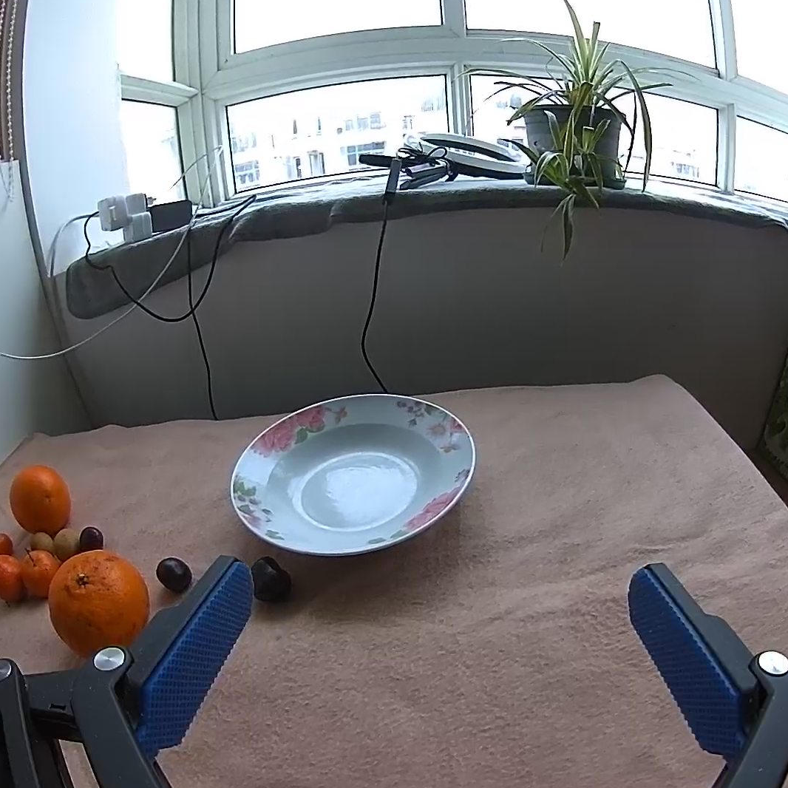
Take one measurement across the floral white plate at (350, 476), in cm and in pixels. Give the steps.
Real size ≈ 17.6 cm
Edges: (232, 502), (474, 447)
Apparent size = √((474 − 232)² + (502 − 447)²) = 248 px
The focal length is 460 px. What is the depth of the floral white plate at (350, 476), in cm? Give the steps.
Depth = focal length × real size / apparent size = 460 × 17.6 / 248 = 32.6 cm
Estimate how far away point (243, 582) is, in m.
0.103
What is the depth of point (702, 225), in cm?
50.1
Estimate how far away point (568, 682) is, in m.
0.199
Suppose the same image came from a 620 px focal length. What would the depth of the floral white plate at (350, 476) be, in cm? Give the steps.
Depth = focal length × real size / apparent size = 620 × 17.6 / 248 = 44.0 cm
